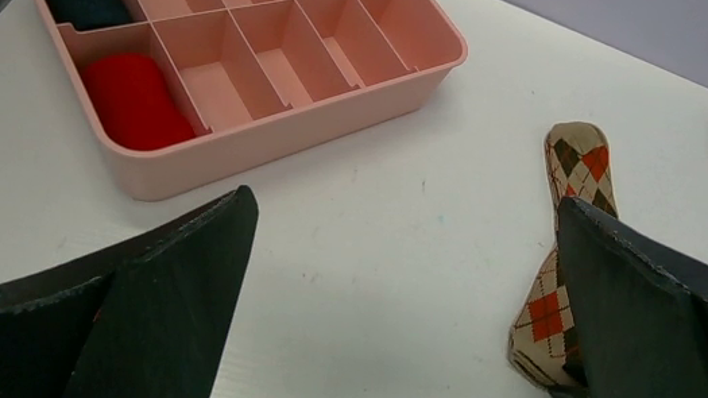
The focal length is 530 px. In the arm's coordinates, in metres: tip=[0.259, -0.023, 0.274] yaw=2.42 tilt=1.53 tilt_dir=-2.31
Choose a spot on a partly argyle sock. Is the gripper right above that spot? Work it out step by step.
Partly argyle sock: at (542, 337)
Where the gripper would land: (257, 390)
Offset right in the picture ~ 0.216 m
Offset up in the picture ~ 0.058 m
Picture right, in the arm's axes = (cos(yaw), sin(yaw)) = (cos(2.42), sin(2.42)) = (-0.751, 0.661)
Picture up, in the arm's axes = (-sin(yaw), cos(yaw)) = (-0.661, -0.751)
Move = offset right * picture right + offset up * picture up = 0.216 * (-0.751, 0.661) + 0.058 * (-0.661, -0.751) = (-0.201, 0.099) m
New position = tip + move = (0.259, -0.023) + (-0.201, 0.099) = (0.058, 0.076) m
Length of the move = sqrt((-0.201)**2 + 0.099**2) = 0.224 m
Lined up (within 0.02 m)? 0.224 >= 0.02, so no
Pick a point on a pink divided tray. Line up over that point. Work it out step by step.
Pink divided tray: at (294, 34)
Where the gripper would land: (257, 390)
Offset right in the picture ~ -0.032 m (measured in the arm's xy plane; from this camera angle, the point appears right of the landing spot)
Offset up in the picture ~ 0.281 m
Picture right, in the arm's axes = (cos(yaw), sin(yaw)) = (cos(2.42), sin(2.42)) = (-0.751, 0.661)
Picture up, in the arm's axes = (-sin(yaw), cos(yaw)) = (-0.661, -0.751)
Move = offset right * picture right + offset up * picture up = -0.032 * (-0.751, 0.661) + 0.281 * (-0.661, -0.751) = (-0.162, -0.232) m
New position = tip + move = (0.259, -0.023) + (-0.162, -0.232) = (0.097, -0.255) m
Length of the move = sqrt((-0.162)**2 + (-0.232)**2) = 0.283 m
Already lined up (within 0.02 m)? 0.283 >= 0.02, so no
